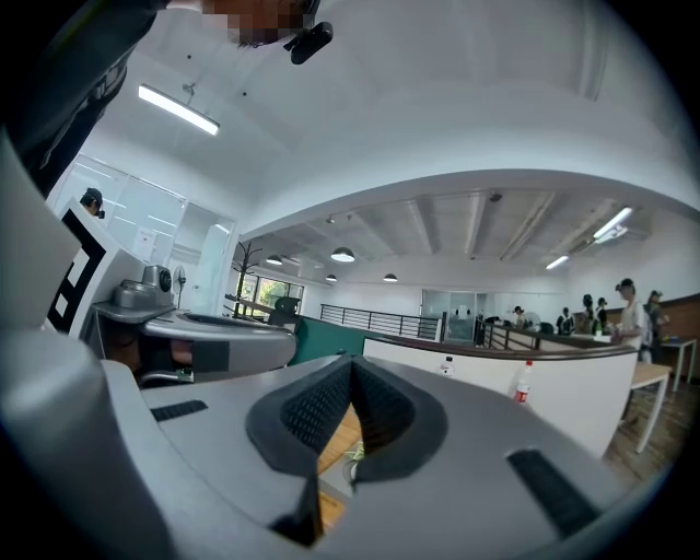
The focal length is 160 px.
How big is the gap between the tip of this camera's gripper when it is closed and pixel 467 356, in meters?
0.895

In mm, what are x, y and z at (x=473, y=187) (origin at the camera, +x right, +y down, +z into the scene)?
(913, -680, 998)

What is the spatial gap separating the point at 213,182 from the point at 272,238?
3.744 meters

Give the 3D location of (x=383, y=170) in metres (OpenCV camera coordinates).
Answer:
(0.268, -0.928, 1.273)

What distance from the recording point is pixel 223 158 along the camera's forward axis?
2216mm

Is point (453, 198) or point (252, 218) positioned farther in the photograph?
point (453, 198)

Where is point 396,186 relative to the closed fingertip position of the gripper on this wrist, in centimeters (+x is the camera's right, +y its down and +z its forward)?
(36.1, -78.2, 110.1)

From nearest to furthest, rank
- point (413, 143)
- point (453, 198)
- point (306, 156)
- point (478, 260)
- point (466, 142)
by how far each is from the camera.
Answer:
point (466, 142)
point (413, 143)
point (306, 156)
point (453, 198)
point (478, 260)

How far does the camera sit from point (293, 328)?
4.301 ft

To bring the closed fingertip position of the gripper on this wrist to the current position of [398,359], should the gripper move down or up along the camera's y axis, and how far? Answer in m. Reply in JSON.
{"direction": "down", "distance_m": 0.414}

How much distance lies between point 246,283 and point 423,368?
676.1 cm

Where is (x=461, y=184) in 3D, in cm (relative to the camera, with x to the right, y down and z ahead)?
(81.0, -69.5, 100.8)

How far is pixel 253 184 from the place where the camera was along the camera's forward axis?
2.767 m

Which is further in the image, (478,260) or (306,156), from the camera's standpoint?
(478,260)

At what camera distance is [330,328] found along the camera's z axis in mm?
1214

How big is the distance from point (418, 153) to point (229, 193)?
10.420 feet

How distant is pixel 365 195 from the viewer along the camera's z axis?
54.26 inches

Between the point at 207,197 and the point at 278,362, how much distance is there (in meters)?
3.547

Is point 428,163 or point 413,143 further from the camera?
point 413,143

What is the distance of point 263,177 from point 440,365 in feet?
13.238

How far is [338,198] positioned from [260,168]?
2.624 meters

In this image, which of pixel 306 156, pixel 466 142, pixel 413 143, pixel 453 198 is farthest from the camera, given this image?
pixel 453 198

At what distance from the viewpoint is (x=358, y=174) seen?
142.0 cm

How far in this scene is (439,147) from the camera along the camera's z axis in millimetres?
1036

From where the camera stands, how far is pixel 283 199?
2.101 m

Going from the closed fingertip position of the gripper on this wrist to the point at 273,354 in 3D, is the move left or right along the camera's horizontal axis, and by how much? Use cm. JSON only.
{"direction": "left", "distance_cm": 5.0}

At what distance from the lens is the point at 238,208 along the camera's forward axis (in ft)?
8.616
